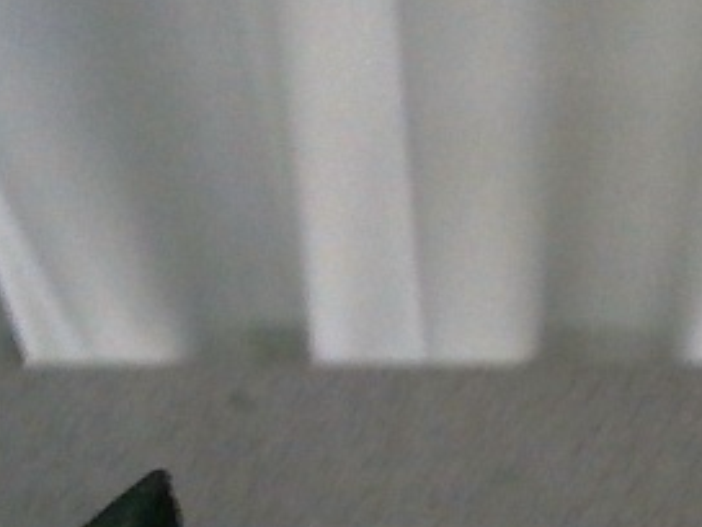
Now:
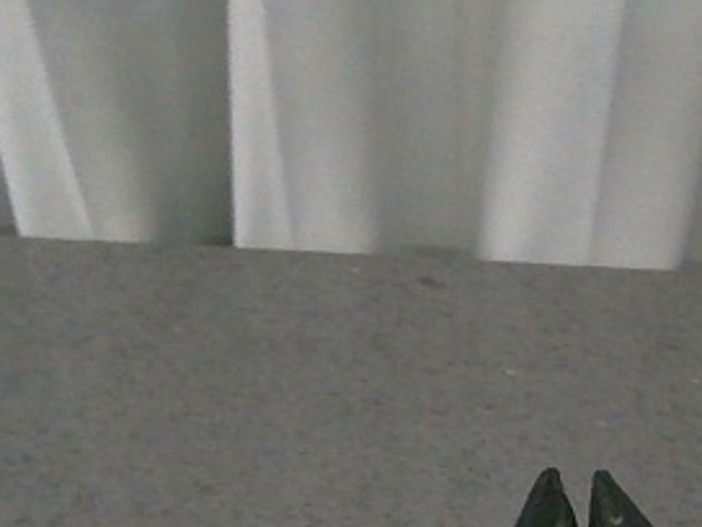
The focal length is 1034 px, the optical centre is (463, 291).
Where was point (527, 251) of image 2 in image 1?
[356, 354]
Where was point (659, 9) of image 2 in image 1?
[460, 96]
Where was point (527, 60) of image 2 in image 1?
[314, 158]
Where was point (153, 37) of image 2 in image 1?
out of view
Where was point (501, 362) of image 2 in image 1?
[309, 516]
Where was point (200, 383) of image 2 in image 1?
out of view
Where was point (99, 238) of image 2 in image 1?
out of view
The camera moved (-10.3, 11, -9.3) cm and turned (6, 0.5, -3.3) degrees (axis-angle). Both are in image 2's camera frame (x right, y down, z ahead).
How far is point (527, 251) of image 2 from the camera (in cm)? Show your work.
Match in image 1: (356, 354)
Lens distortion: small
With the camera's turn undone = (356, 354) rotated by (-6, -0.5, 3.3) degrees = (339, 457)
Parallax in y = 457 - 251 = 206 px
Pixels from centre = 457 - 291 = 166 px
Depth = (focal length · move down - pixels from centre · move ahead) / parallax = (1034 · 11 - 166 · (-9.3)) / 206 = (11374 - (-1543.8)) / 206 = 12917.8 / 206 = 62.7 cm
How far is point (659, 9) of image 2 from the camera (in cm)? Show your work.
Match in image 1: (460, 96)
Lens distortion: small
With the camera's turn undone = (460, 96) rotated by (-6, -0.5, 3.3) degrees = (459, 206)
Parallax in x = 459 - 659 = -200 px
Pixels from centre = 459 - 463 = -4 px
Depth = (focal length · move right - pixels from centre · move ahead) / parallax = (1034 · (-10.3) - (-4) · (-9.3)) / (-200) = (-10650.2 - 37.2) / (-200) = -10687.4 / (-200) = 53.4 cm
